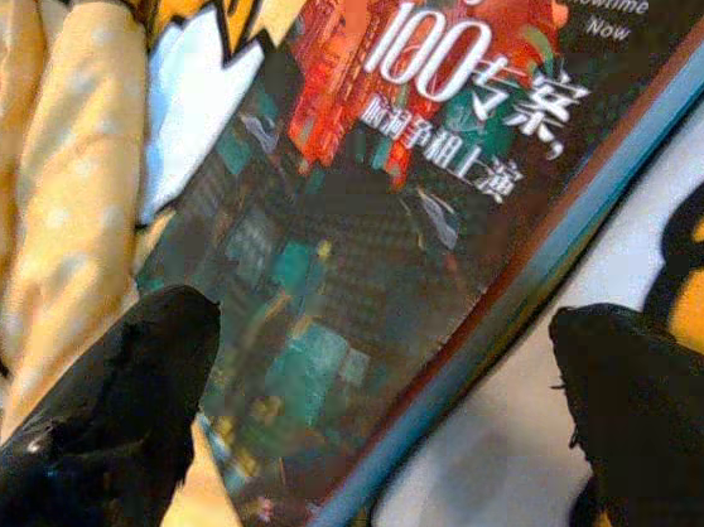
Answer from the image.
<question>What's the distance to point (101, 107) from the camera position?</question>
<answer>9.3 inches.</answer>
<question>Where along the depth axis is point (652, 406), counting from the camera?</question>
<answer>2.7 inches.</answer>
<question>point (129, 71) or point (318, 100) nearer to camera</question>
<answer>Point (318, 100).</answer>
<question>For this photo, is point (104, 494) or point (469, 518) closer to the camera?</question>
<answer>Point (104, 494).</answer>
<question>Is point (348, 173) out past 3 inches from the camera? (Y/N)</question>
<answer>Y.</answer>
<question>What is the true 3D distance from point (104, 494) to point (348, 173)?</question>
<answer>4.3 inches.</answer>
